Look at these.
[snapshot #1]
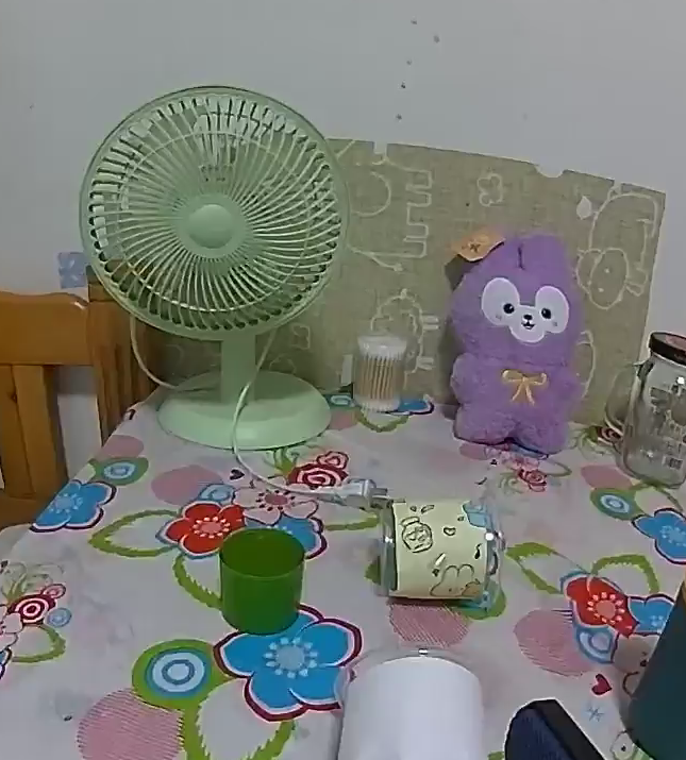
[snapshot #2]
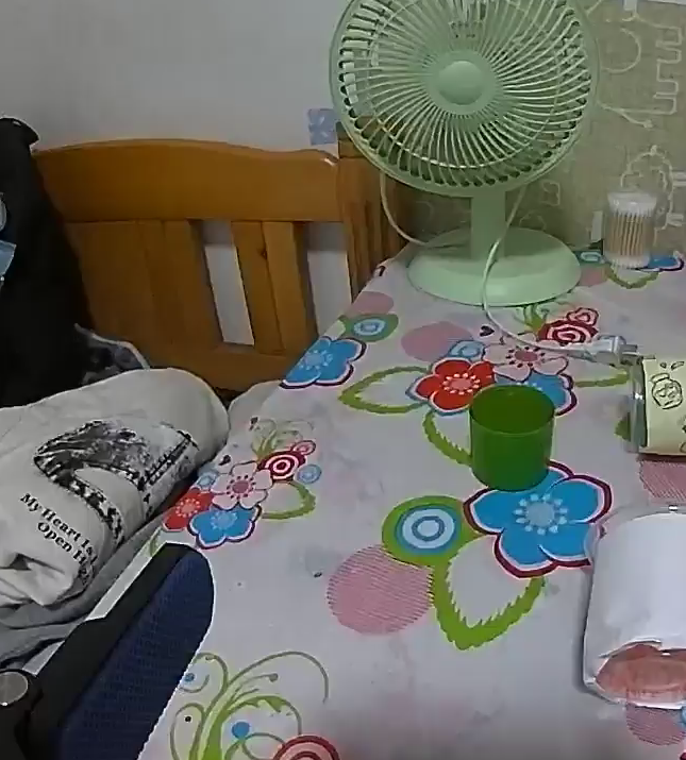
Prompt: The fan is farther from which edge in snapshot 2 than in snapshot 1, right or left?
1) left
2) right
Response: 1) left

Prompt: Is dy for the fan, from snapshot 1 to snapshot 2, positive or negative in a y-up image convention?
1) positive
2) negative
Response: 1) positive

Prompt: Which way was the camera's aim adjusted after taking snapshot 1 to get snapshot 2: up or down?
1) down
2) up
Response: 1) down

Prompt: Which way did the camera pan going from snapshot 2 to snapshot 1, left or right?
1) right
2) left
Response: 1) right

